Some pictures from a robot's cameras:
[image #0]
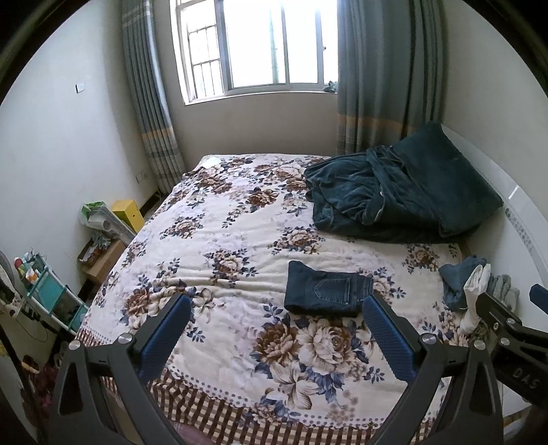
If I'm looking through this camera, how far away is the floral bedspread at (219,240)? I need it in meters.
Around 1.056 m.
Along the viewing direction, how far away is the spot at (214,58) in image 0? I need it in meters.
Around 1.592 m.
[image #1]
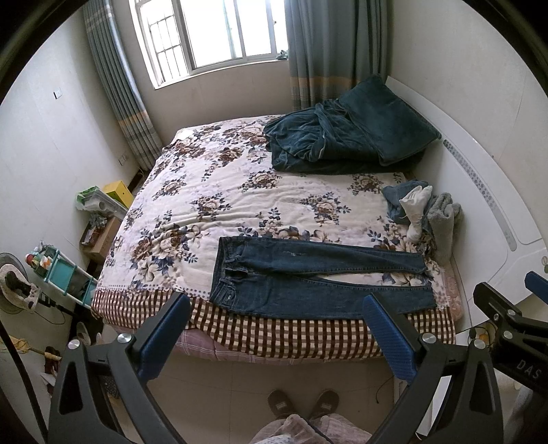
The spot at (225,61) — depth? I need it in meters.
Around 1.644 m.
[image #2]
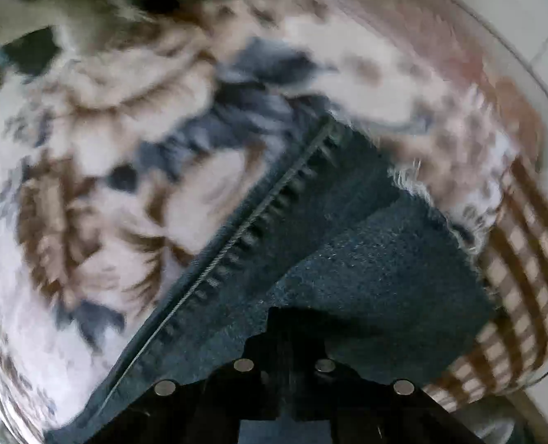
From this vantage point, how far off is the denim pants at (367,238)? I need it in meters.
Around 0.122 m.
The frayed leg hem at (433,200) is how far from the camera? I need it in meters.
Around 0.123 m.
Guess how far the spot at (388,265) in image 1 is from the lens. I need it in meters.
Around 0.847 m.
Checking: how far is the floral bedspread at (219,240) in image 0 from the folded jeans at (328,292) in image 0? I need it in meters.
Around 0.602 m.
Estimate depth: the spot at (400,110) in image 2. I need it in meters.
Around 0.125 m.
